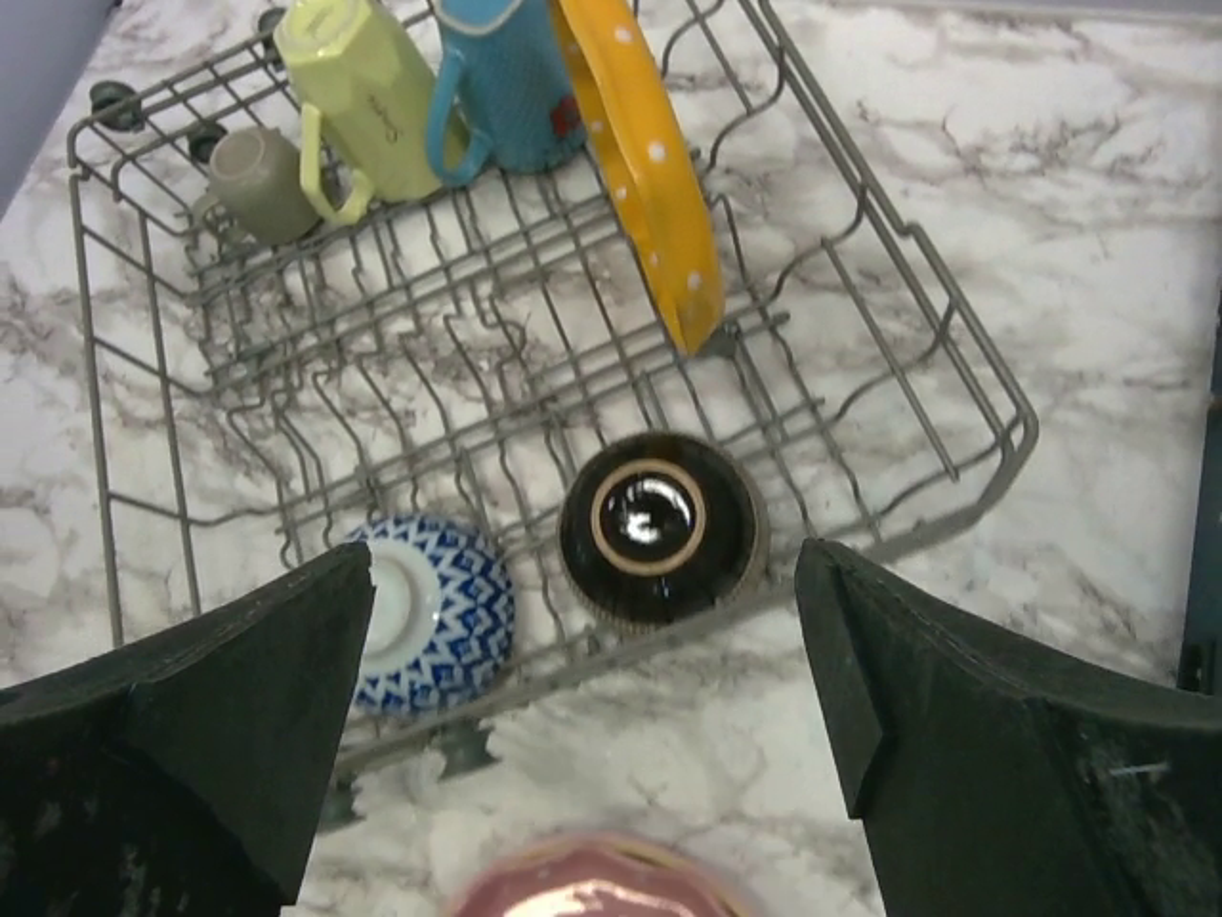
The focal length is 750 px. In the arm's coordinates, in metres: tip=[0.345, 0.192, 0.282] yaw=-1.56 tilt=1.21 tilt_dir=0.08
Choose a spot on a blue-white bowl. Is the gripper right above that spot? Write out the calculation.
Blue-white bowl: at (440, 640)
Going straight down, the gripper lands at: (713, 662)
Error right in the image ≈ -0.129 m
Error up in the image ≈ 0.010 m
Image right, in the arm's axes = (cos(yaw), sin(yaw)) = (cos(-1.56), sin(-1.56)) = (0.011, -1.000)
Image up, in the arm's axes = (-sin(yaw), cos(yaw)) = (1.000, 0.011)
Move = error right · image right + error up · image up = -0.129 · (0.011, -1.000) + 0.010 · (1.000, 0.011) = (0.009, 0.129) m
New position = tip + move = (0.345, 0.192) + (0.009, 0.129) = (0.354, 0.321) m
Distance to move = √(0.009² + 0.129²) = 0.129 m
Lined up (within 0.02 m)? 0.129 ≥ 0.02, so no
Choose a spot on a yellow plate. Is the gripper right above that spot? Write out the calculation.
Yellow plate: at (631, 119)
Going straight down, the gripper lands at: (713, 662)
Error right in the image ≈ -0.003 m
Error up in the image ≈ 0.184 m
Image right, in the arm's axes = (cos(yaw), sin(yaw)) = (cos(-1.56), sin(-1.56)) = (0.011, -1.000)
Image up, in the arm's axes = (-sin(yaw), cos(yaw)) = (1.000, 0.011)
Move = error right · image right + error up · image up = -0.003 · (0.011, -1.000) + 0.184 · (1.000, 0.011) = (0.184, 0.005) m
New position = tip + move = (0.345, 0.192) + (0.184, 0.005) = (0.529, 0.197) m
Distance to move = √(0.184² + 0.005²) = 0.184 m
Lined up (within 0.02 m)? 0.184 ≥ 0.02, so no
